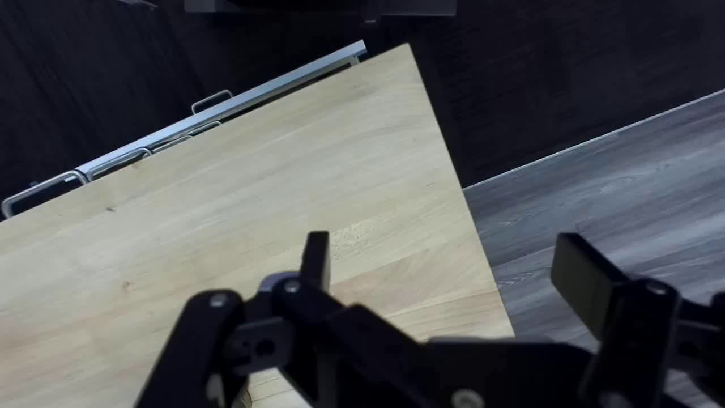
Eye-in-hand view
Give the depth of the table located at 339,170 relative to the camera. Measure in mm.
I'd say 319mm.

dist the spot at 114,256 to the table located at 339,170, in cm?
My estimate is 20.2cm.

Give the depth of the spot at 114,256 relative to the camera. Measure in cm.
That's 34.4cm.

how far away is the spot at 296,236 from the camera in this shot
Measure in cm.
That's 33.5cm.

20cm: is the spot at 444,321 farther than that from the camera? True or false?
true

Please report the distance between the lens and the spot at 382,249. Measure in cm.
About 33.7cm from the camera.

